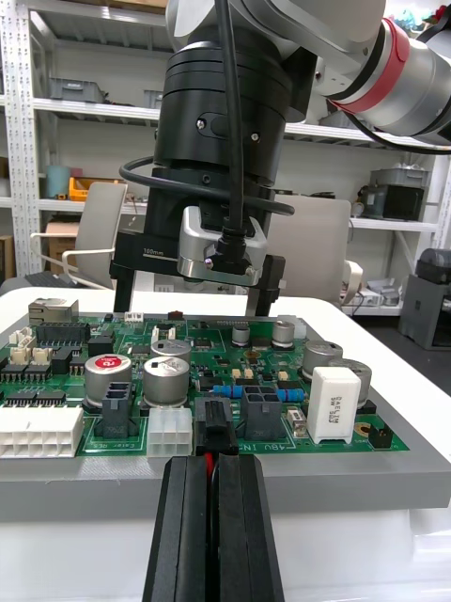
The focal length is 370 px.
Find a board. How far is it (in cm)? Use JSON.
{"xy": [56, 362], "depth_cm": 17.0}
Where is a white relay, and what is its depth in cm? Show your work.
Position in the image: (334, 402)
Endpoints: (329, 441), (337, 367)
Size in pixels = √((337 - 329)² + (441 - 367)²) = 74 px
Actual size ≈ 2.6 cm
Depth = focal length × actual size / size in pixels = 370 × 2.6 / 74 = 13.0 cm
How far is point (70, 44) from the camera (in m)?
2.348
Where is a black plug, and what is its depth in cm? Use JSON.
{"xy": [214, 429], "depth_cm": 11.1}
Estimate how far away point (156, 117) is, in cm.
221.1
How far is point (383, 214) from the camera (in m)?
2.630
